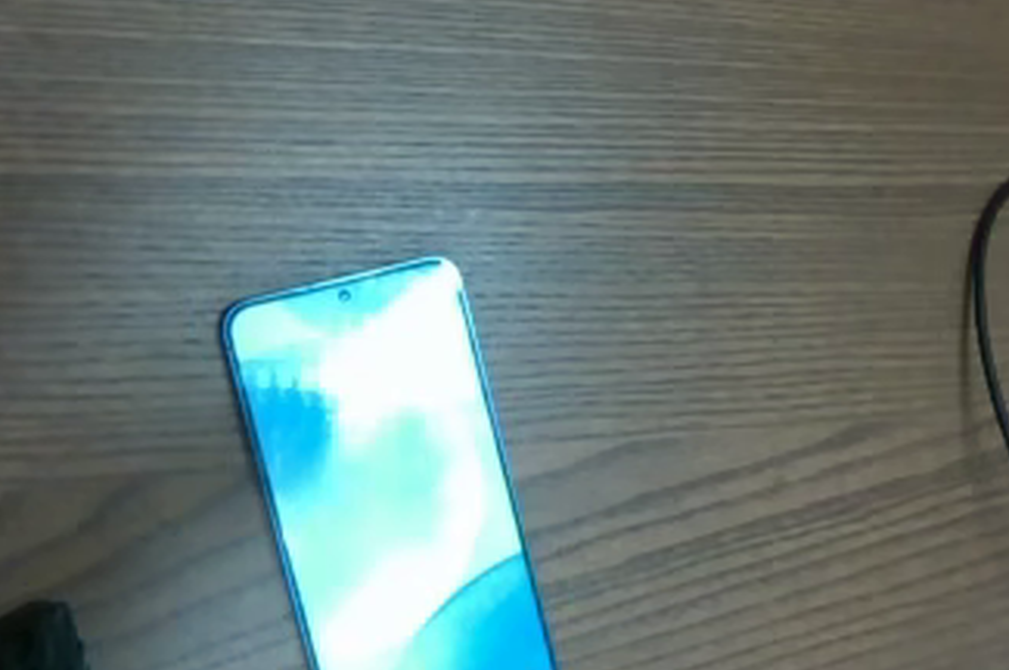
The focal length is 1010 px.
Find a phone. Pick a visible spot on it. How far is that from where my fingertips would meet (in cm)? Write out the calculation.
Where the fingertips would meet: pixel (567, 659), depth ~ 9.5 cm
Phone: pixel (358, 367), depth ~ 31.5 cm
Ahead = object depth - fingertip depth = 31.5 - 9.5 = 22.0 cm
Right of the fingertips ~ -6.7 cm
Down from the fingertips ~ -1.3 cm
Total distance = sqrt(ahead**2 + right**2 + down**2) = sqrt(22.0**2 + (-6.7)**2 + (-1.3)**2) = 23.0 cm
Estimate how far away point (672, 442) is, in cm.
36.5
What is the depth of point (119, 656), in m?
0.086
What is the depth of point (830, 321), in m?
0.393
